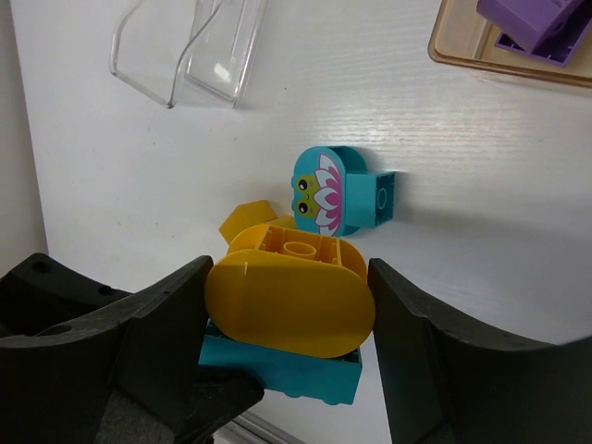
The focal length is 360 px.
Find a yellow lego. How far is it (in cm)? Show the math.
Pixel: (289, 290)
Opposite edges: (209, 274), (373, 306)
Apparent size = √((373 - 209)² + (306 - 274)²) = 167 px
Real size ≈ 5.8 cm
Depth = focal length × real size / apparent size = 360 × 5.8 / 167 = 12.5 cm
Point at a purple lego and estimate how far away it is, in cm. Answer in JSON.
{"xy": [558, 50], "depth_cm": 15.4}
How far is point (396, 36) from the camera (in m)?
0.215
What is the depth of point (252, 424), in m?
0.354
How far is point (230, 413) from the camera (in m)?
0.141
